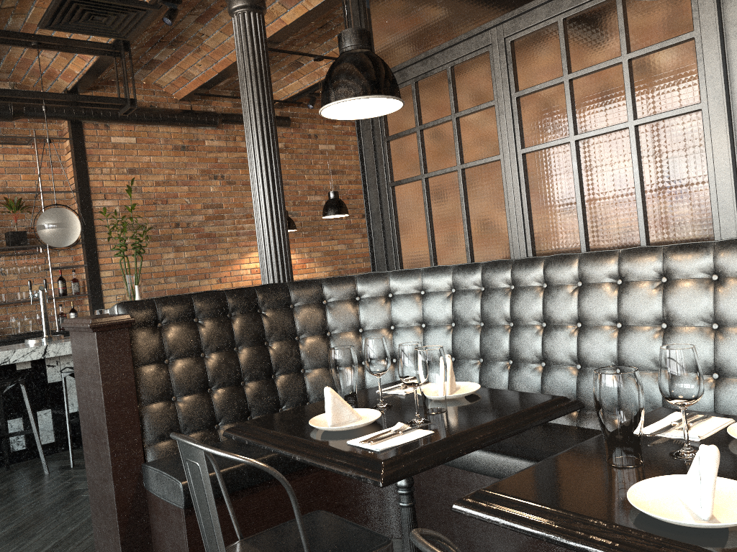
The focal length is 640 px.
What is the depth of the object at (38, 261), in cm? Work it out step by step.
Edge pixels: (38, 250), (39, 272)
True size ≈ 24.0 cm
Size in pixels = √((39 − 38)² + (272 − 250)²) = 22 px
Depth = focal length × true size / size in pixels = 640 × 24.0 / 22 = 698.2 cm
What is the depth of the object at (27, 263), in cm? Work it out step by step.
Edge pixels: (30, 252), (30, 275)
True size ≈ 24.1 cm
Size in pixels = 275 − 252 = 23 px
Depth = focal length × true size / size in pixels = 640 × 24.1 / 23 = 670.6 cm
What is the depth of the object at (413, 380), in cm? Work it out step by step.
Edge pixels: (408, 342), (414, 426)
True size ≈ 25.7 cm
Size in pixels = √((414 − 408)² + (426 − 342)²) = 84 px
Depth = focal length × true size / size in pixels = 640 × 25.7 / 84 = 195.8 cm
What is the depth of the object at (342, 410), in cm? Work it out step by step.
Edge pixels: (323, 388), (380, 416)
True size ≈ 20.2 cm
Size in pixels = √((380 − 323)² + (416 − 388)²) = 64 px
Depth = focal length × true size / size in pixels = 640 × 20.2 / 64 = 202.0 cm
